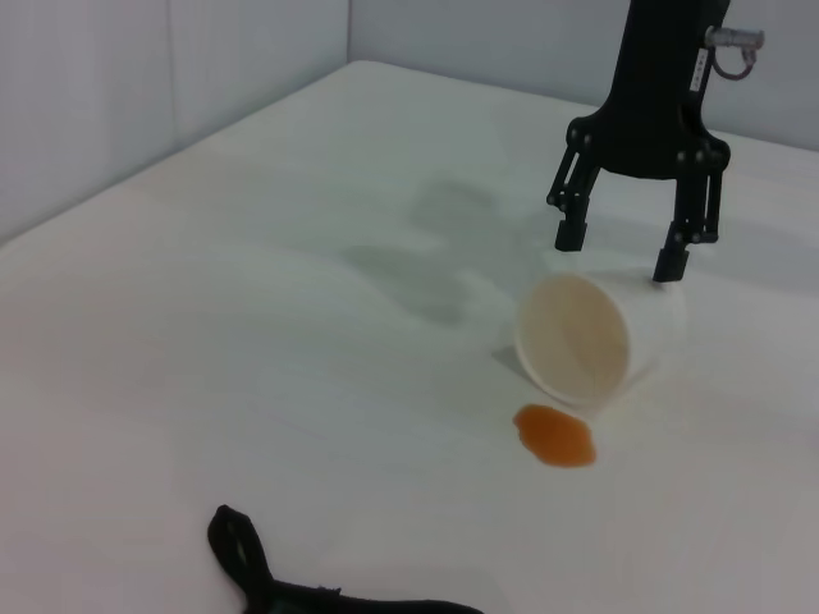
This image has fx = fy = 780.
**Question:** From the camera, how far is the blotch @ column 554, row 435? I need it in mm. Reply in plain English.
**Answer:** The depth of the blotch @ column 554, row 435 is 395 millimeters.

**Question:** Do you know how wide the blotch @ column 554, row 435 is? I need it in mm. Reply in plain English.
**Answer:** In reality, the blotch @ column 554, row 435 is 43 millimeters wide.

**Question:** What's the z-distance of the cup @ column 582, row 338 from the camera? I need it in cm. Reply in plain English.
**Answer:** The range from the camera to the cup @ column 582, row 338 is 42.3 centimeters.

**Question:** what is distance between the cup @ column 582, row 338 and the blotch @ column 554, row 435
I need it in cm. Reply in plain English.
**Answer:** The real-world distance between the cup @ column 582, row 338 and the blotch @ column 554, row 435 is approximately 6.0 centimeters.

